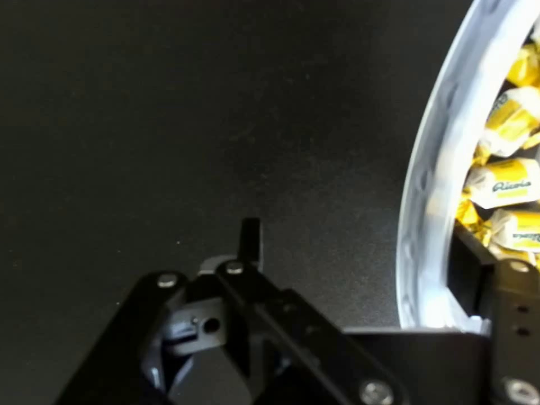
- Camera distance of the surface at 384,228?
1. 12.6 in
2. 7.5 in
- 2. 7.5 in
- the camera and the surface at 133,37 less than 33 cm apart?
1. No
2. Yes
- 2. Yes
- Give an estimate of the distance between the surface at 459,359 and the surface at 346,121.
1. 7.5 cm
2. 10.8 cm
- 2. 10.8 cm
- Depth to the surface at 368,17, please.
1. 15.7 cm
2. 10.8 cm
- 1. 15.7 cm
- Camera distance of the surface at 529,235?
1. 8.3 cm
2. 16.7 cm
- 2. 16.7 cm
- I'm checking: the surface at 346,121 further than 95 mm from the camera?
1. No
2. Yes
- 2. Yes
